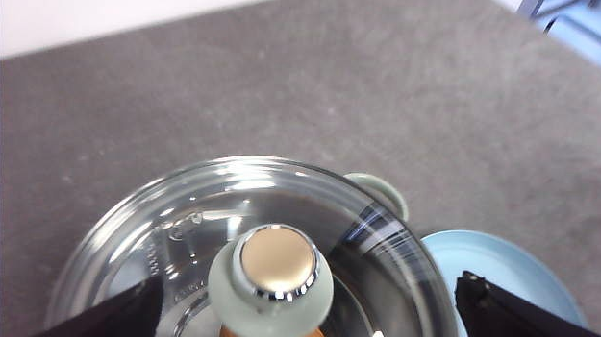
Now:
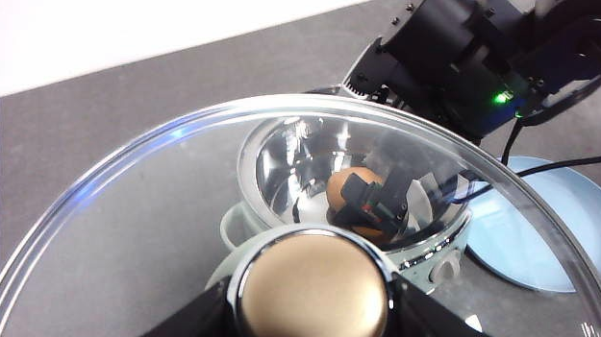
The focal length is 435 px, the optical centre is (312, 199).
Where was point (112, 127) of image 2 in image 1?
out of view
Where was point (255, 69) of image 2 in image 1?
[88, 101]
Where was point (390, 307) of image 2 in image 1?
on the gripper
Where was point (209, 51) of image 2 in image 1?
[13, 71]
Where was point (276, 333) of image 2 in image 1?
moved
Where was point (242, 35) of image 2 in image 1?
[67, 46]
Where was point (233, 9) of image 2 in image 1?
[48, 10]
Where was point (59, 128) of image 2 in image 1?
out of view
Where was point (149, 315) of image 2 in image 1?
out of view
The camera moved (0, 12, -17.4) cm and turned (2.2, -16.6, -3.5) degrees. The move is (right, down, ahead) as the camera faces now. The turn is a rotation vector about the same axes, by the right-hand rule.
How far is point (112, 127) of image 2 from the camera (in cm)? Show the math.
Match in image 1: out of view, so can't triangulate
Estimated depth ~ 67.7 cm
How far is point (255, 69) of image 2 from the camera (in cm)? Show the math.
Match in image 1: (88, 101)
Lens distortion: small
Corrected for the turn = (88, 101) rotated by (-2.2, 16.6, 3.5) degrees = (236, 118)
Shift in y = 118 - 69 = 49 px
Pixels from centre = 118 - 199 = -81 px
Depth = (focal length * move down - pixels from centre * move ahead) / shift = (435 * 12 - (-81) * (-17.4)) / 49 = (5220 - 1409.4) / 49 = 3810.6 / 49 = 77.8 cm
